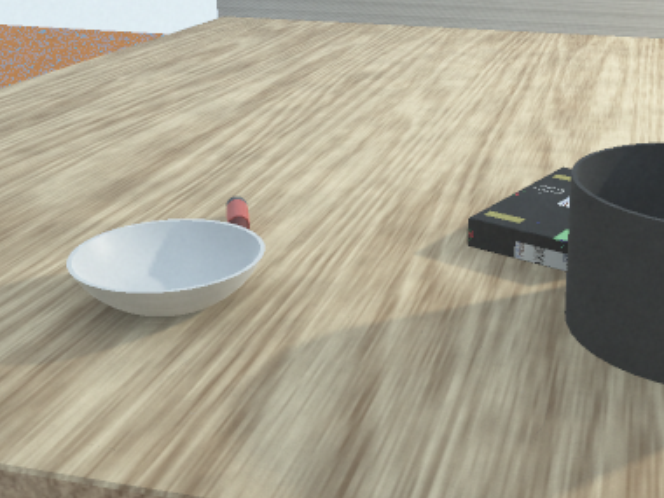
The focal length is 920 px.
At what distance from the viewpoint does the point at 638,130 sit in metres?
0.990

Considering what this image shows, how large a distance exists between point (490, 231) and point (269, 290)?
169mm

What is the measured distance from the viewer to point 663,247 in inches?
18.49

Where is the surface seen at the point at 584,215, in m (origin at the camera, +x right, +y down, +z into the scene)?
(0.144, -0.019, 0.515)

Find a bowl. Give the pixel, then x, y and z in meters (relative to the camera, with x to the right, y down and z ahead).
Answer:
(166, 264), at (-0.113, 0.010, 0.652)

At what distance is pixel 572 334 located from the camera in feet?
1.816

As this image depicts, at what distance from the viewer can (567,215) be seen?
679mm

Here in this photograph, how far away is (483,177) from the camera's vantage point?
0.844 meters

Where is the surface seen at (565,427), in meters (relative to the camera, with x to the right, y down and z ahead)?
(0.118, 0.091, 0.463)

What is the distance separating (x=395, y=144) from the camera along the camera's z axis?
3.120 feet

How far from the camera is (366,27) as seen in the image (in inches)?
65.77

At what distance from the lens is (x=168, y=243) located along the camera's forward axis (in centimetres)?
65.9
